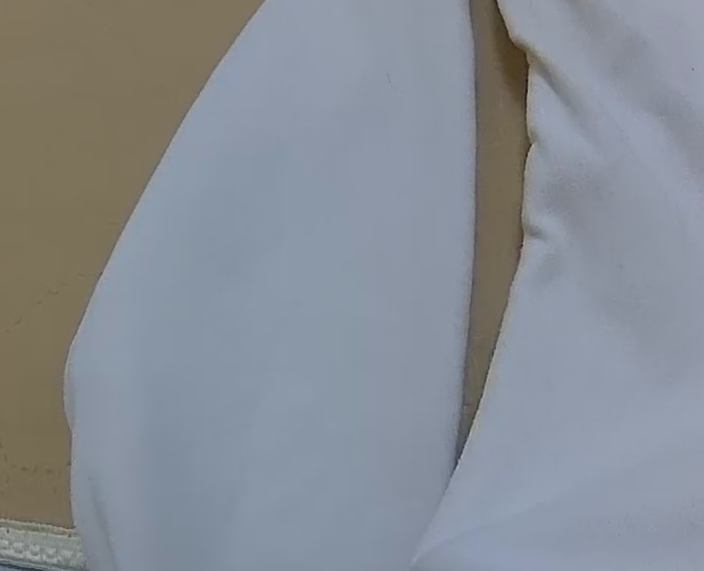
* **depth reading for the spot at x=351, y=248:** 8.7 in
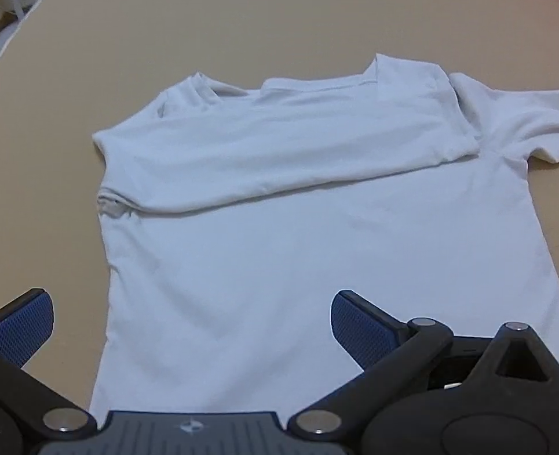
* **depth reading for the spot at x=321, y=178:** 16.7 in
